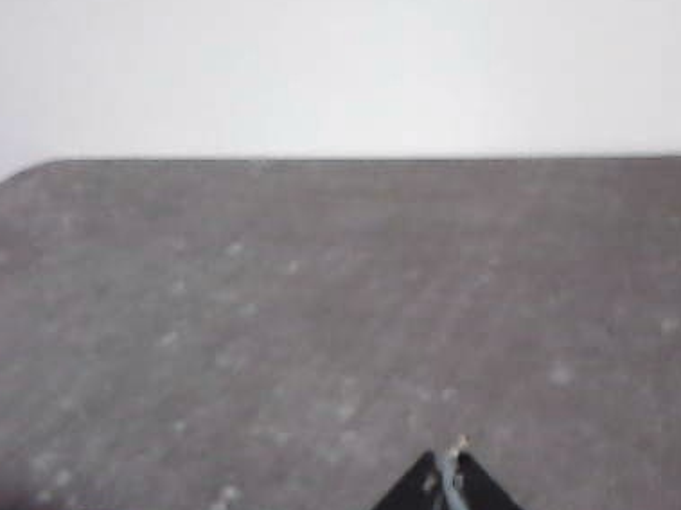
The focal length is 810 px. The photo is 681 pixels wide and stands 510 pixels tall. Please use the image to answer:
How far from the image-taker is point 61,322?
725 millimetres

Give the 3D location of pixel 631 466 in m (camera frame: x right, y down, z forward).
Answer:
(0.163, 0.119, 0.433)

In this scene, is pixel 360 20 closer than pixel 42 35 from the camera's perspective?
Yes

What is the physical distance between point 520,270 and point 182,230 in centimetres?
36.0

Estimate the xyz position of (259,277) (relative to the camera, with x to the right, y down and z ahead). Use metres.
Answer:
(-0.069, 0.020, 0.717)

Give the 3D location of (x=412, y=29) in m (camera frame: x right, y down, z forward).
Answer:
(0.070, -0.217, 0.796)

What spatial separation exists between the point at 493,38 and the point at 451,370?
0.365m

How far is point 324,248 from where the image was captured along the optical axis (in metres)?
0.738

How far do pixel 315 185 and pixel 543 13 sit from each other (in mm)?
286

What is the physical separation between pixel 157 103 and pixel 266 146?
137mm

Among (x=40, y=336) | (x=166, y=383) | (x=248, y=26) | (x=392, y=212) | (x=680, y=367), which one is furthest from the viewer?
(x=248, y=26)

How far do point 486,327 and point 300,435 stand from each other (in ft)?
0.510

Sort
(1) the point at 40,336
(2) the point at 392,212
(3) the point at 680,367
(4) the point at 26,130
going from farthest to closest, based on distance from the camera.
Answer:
(4) the point at 26,130
(2) the point at 392,212
(1) the point at 40,336
(3) the point at 680,367

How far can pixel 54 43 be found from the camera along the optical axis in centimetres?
99.2

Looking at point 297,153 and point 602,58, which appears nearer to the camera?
point 602,58

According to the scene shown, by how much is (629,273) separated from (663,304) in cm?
4.7

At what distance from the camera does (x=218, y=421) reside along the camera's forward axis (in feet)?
1.830

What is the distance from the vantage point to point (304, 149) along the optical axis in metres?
0.930

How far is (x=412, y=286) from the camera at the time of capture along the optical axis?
2.125 ft

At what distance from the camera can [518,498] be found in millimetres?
434

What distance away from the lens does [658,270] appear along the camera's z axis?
587mm

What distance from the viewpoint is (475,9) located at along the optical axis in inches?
29.90
